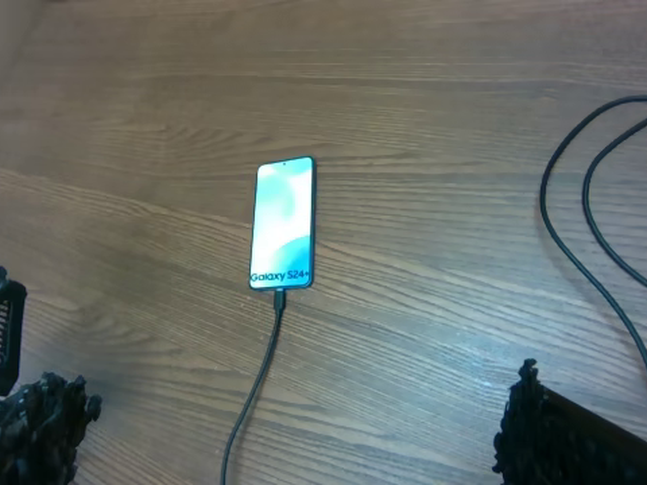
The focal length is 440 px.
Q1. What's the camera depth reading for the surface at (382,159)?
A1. 498 millimetres

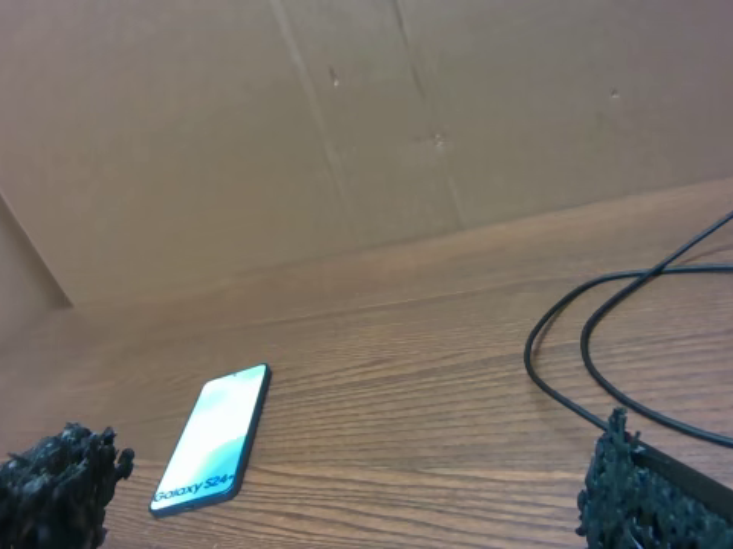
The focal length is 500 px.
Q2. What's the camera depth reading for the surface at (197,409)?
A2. 475 millimetres

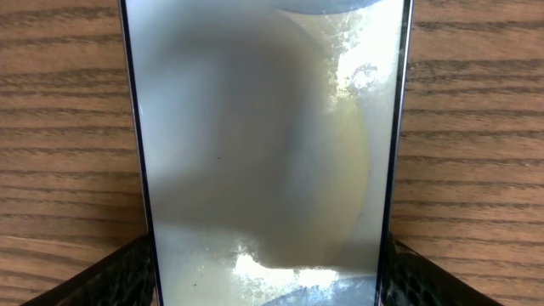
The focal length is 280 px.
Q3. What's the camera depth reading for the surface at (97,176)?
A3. 93 millimetres

